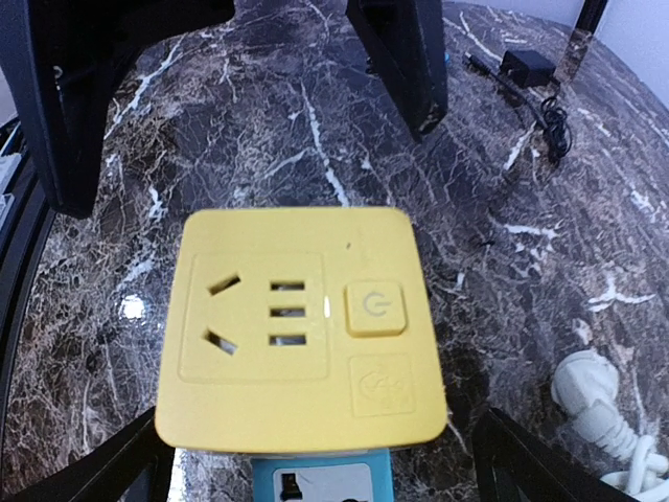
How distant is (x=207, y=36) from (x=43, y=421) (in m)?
0.39

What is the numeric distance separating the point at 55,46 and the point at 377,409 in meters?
0.12

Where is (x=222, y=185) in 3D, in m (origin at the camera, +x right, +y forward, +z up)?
(-0.064, 0.215, 0.041)

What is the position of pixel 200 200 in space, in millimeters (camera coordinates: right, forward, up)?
(-76, 208, 32)

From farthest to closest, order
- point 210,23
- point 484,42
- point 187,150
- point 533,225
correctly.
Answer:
point 484,42 → point 187,150 → point 533,225 → point 210,23

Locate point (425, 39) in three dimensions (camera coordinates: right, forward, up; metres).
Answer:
(0.023, 0.069, 0.048)

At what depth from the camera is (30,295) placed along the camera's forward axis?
0.17 m

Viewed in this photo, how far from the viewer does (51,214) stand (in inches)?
8.02

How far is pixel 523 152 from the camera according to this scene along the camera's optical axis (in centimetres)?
23.8

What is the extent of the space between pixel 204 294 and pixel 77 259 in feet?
0.55

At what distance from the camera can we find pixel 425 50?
70 mm

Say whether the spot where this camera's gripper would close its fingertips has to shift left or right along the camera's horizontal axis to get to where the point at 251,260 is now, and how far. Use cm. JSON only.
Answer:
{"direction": "left", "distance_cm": 1.7}

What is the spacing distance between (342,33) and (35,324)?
1.231 ft

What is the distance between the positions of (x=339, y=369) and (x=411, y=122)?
0.199 ft

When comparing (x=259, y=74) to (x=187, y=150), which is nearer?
(x=187, y=150)

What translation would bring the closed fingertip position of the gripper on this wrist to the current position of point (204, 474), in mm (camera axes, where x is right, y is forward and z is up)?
(-53, 36, -45)

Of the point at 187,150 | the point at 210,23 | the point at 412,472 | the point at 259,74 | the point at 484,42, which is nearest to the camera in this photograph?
the point at 210,23

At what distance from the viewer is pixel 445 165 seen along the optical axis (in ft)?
0.74

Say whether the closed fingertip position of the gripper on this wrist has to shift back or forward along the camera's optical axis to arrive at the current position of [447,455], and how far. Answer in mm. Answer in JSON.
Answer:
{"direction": "forward", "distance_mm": 42}

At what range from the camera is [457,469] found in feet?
0.43

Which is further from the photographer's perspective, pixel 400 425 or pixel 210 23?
pixel 210 23

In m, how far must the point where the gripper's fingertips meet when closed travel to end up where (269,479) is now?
0.04

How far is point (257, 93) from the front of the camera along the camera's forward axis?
26.8 cm

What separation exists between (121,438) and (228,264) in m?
0.05

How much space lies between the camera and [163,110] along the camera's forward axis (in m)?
0.26

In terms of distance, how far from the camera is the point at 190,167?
224mm
